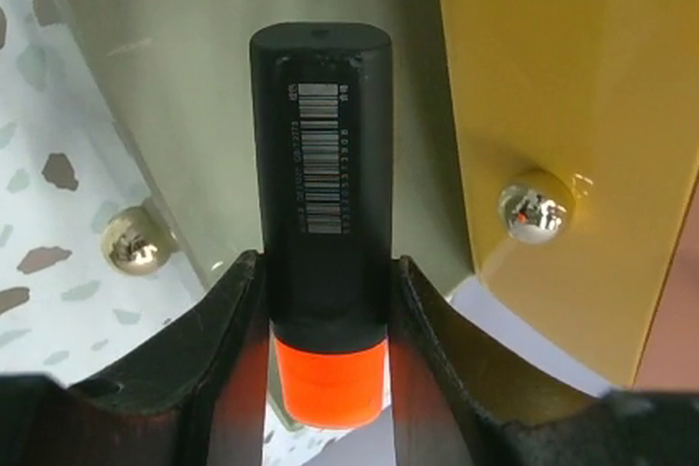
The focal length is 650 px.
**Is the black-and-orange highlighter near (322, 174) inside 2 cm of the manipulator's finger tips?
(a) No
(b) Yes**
a

